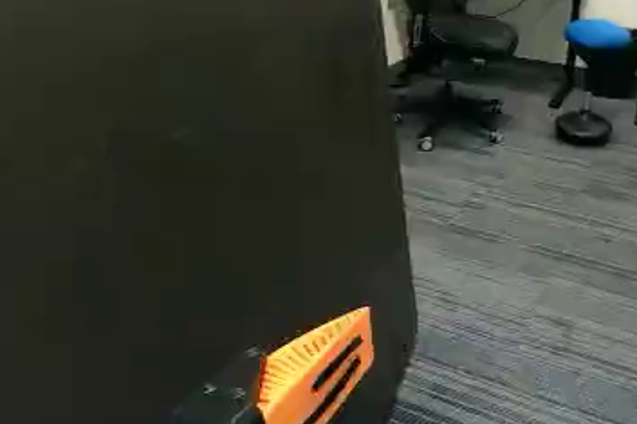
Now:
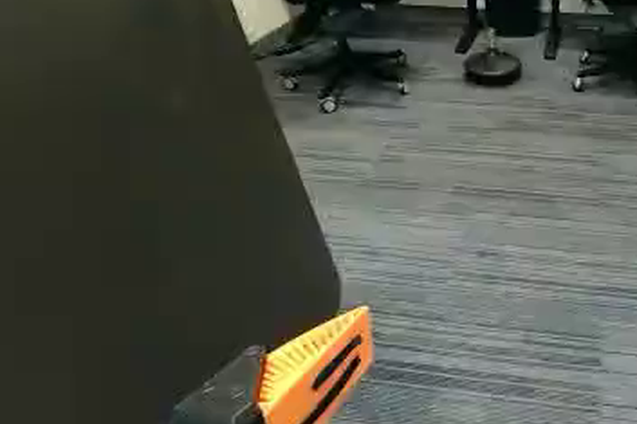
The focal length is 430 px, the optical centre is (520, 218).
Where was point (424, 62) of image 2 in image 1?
[519, 113]
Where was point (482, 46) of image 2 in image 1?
[576, 105]
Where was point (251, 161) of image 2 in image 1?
[376, 221]
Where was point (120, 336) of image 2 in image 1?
hidden
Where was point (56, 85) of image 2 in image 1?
[260, 172]
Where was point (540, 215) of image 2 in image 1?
[616, 291]
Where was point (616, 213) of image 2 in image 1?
out of view
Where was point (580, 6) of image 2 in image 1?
out of view
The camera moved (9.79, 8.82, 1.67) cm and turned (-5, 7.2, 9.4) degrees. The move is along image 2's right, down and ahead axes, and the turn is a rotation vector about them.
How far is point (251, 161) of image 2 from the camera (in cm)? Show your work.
Match in image 1: (376, 221)
Lens distortion: small
With the camera's turn undone = (376, 221) rotated by (5, -7.2, -9.4) degrees = (312, 212)
Shift in x = 312 - 251 = 61 px
Pixels from centre = 312 - 520 = -208 px
Depth = (focal length × move right - pixels from centre × move ahead) / shift = (430 × 9.79 - (-208) × 1.67) / 61 = (4209.7 - (-347.36)) / 61 = 4557.06 / 61 = 74.7 cm
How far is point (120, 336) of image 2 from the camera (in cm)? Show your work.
Match in image 1: hidden, so can't triangulate
Depth ≈ 45.4 cm
